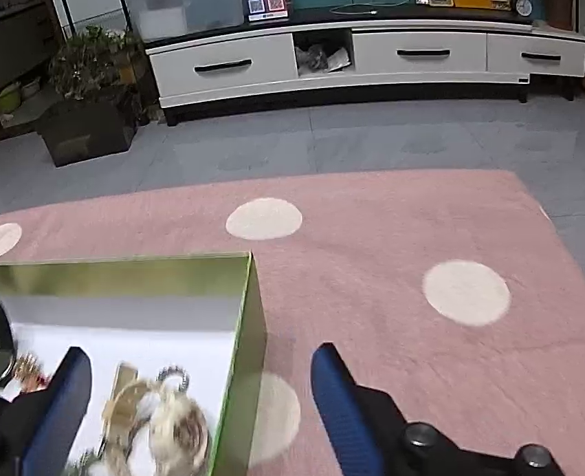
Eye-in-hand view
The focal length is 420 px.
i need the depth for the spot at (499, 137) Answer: Somewhere near 146.4 cm.
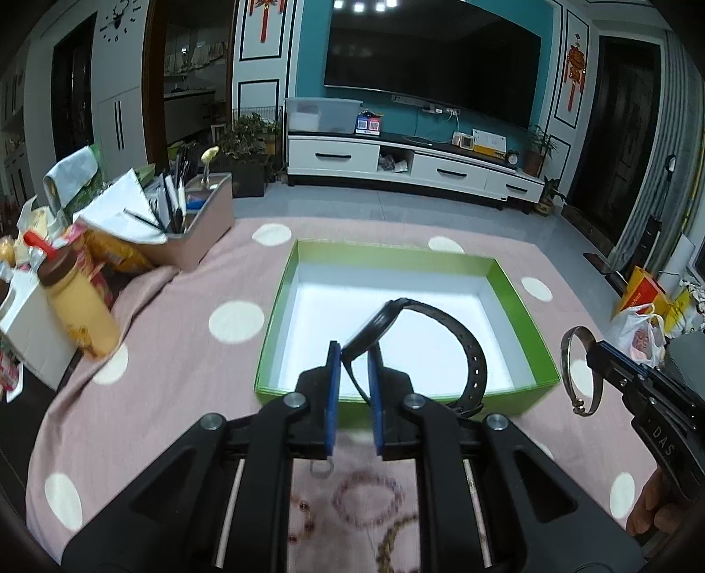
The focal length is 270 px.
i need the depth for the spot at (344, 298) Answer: Somewhere near 36.1 cm.
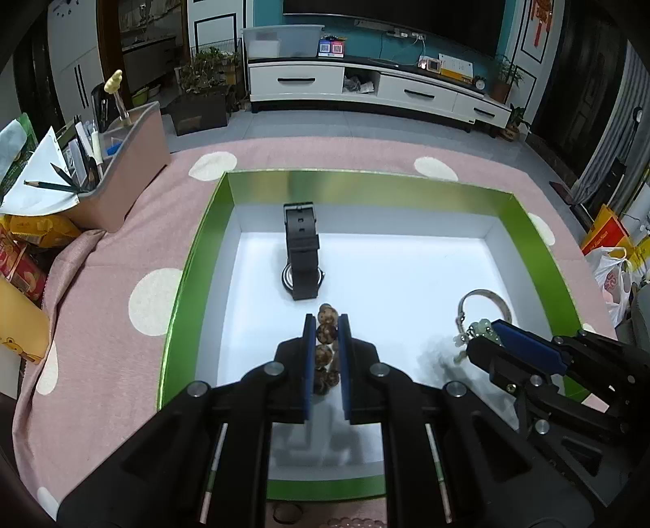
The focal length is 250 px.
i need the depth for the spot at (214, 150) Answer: Somewhere near 33.3 cm.
